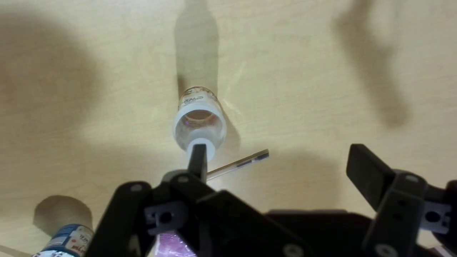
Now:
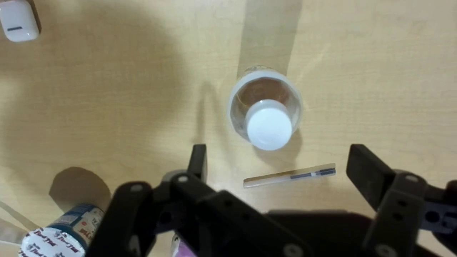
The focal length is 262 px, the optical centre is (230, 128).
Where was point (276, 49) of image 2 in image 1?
[206, 71]
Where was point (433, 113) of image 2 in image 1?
[328, 100]
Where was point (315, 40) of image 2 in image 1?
[234, 60]
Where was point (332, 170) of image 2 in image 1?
[267, 155]
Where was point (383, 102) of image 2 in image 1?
[293, 98]
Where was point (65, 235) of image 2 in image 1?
[60, 253]
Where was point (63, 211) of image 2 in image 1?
[50, 236]
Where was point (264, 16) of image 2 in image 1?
[191, 47]
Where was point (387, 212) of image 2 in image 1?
on the gripper
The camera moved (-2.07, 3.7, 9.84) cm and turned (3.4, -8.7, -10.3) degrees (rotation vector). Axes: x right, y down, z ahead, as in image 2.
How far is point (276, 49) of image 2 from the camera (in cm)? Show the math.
In image 1: (206, 71)
Lens distortion: small
With the camera's turn undone = (206, 71) rotated by (-3.4, 8.7, 10.3) degrees = (255, 87)
Parallax in y = 87 - 49 = 38 px
Pixels from centre = 87 - 128 = -41 px
Depth = (focal length * move down - pixels from centre * move ahead) / parallax = (262 * 3.7 - (-41) * 9.84) / 38 = (969.4 - (-403.44)) / 38 = 1372.84 / 38 = 36.1 cm
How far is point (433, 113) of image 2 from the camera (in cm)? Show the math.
In image 1: (328, 100)
Lens distortion: small
With the camera's turn undone = (328, 100) rotated by (-3.4, 8.7, 10.3) degrees = (378, 137)
Parallax in x = 378 - 433 = -55 px
Pixels from centre = 378 - 230 = 148 px
Depth = (focal length * move right - pixels from centre * move ahead) / parallax = (262 * (-2.07) - 148 * 9.84) / (-55) = (-542.34 - 1456.32) / (-55) = -1998.66 / (-55) = 36.3 cm
